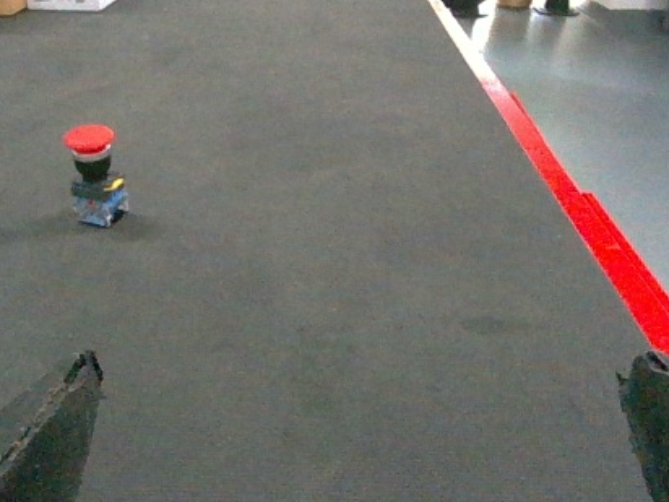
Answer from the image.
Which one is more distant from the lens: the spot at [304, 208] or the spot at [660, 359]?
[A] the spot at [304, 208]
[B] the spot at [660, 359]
[A] the spot at [304, 208]

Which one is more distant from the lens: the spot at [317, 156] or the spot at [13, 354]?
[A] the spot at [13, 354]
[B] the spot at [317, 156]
[B] the spot at [317, 156]

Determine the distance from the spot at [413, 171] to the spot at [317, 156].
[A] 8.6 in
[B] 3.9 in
[B] 3.9 in

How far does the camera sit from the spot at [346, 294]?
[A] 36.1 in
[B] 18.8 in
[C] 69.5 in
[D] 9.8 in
[B] 18.8 in

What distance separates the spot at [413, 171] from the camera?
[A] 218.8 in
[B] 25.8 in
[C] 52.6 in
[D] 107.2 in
[B] 25.8 in

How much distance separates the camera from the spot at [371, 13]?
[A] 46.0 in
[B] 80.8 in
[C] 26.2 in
[A] 46.0 in

